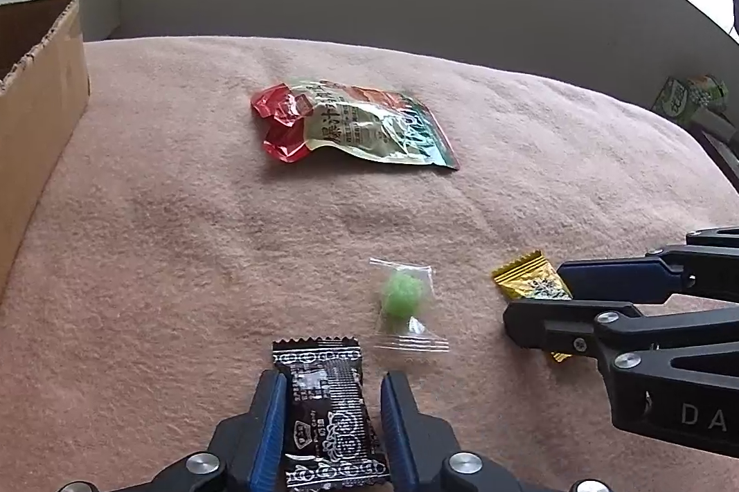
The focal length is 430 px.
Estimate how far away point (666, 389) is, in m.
0.067
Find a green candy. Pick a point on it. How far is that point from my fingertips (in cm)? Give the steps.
Where the fingertips would meet: pixel (333, 385), depth ~ 13.1 cm
Green candy: pixel (402, 296), depth ~ 14.3 cm
Ahead = object depth - fingertip depth = 14.3 - 13.1 = 1.2 cm
Right of the fingertips ~ 2.3 cm
Down from the fingertips ~ -2.7 cm
Distance = sqrt(ahead**2 + right**2 + down**2) = sqrt(1.2**2 + 2.3**2 + (-2.7)**2) = 3.7 cm
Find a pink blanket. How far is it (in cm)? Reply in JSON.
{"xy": [174, 249], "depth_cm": 15.0}
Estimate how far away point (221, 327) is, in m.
0.135
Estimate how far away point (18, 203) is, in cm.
12.8
